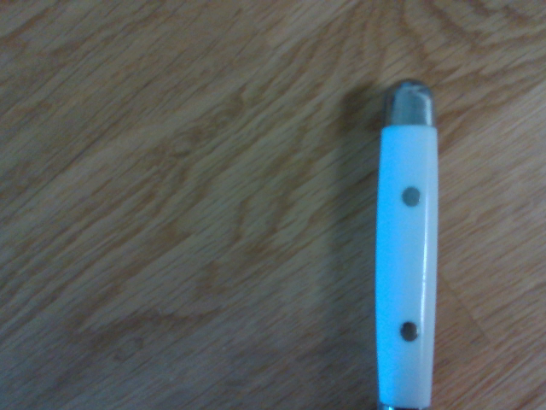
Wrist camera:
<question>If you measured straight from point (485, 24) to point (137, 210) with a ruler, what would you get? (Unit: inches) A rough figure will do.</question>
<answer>5</answer>
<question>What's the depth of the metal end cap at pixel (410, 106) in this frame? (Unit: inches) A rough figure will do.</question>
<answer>5</answer>
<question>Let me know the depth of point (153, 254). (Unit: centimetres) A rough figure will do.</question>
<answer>15</answer>
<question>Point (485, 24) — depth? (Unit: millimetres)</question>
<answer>152</answer>
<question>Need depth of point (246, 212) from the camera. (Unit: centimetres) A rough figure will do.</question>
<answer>15</answer>
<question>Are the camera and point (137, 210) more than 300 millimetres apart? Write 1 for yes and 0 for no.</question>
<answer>0</answer>
